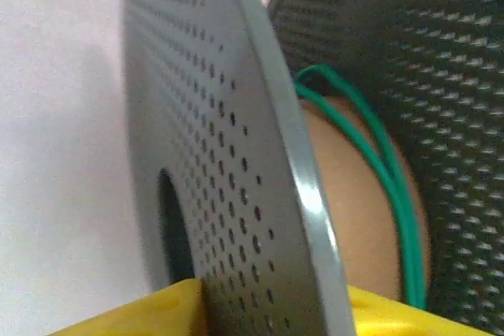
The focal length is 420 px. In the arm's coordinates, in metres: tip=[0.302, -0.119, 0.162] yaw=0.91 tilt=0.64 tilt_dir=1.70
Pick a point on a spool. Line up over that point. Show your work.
Spool: at (213, 157)
Spot straight below the gripper: (134, 211)
Gap right in the picture ≈ -0.014 m (measured parallel to the ground, though from here the point appears right of the landing spot)
Gap up in the picture ≈ 0.032 m
Picture right, in the arm's axes = (cos(yaw), sin(yaw)) = (cos(0.91), sin(0.91)) = (0.614, 0.790)
Picture up, in the arm's axes = (-sin(yaw), cos(yaw)) = (-0.790, 0.614)
Move = gap right * picture right + gap up * picture up = -0.014 * (0.614, 0.790) + 0.032 * (-0.790, 0.614) = (-0.034, 0.009) m
Target = tip + move = (0.302, -0.119) + (-0.034, 0.009) = (0.268, -0.110) m
Length of the move = sqrt((-0.034)^2 + 0.009^2) = 0.035 m
Already lined up (within 0.02 m)? 0.035 >= 0.02, so no
